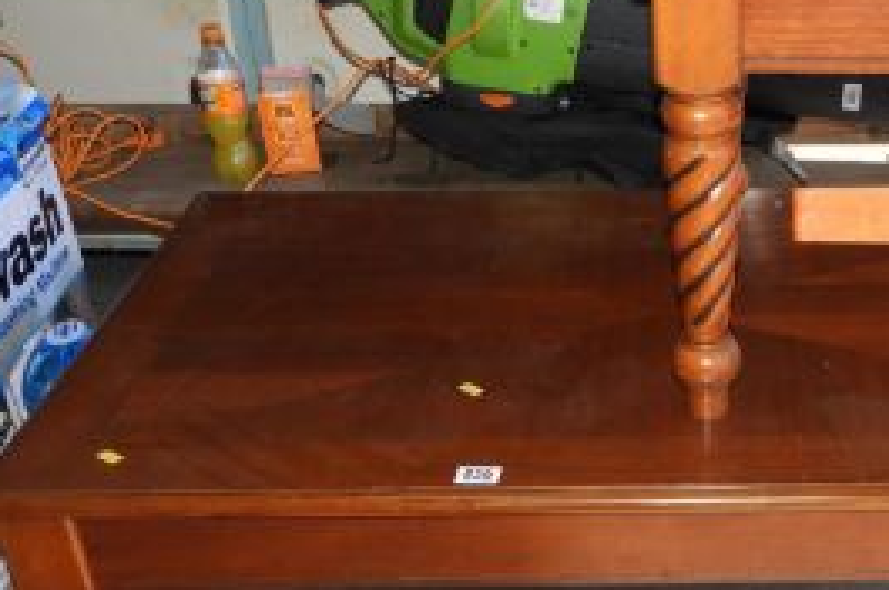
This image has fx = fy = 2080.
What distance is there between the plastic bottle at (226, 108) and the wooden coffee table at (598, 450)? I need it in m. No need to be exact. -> approx. 1.0 meters
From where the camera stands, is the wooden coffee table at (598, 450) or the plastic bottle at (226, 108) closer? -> the wooden coffee table
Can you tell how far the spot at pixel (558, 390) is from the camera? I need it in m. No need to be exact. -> approx. 1.7 meters
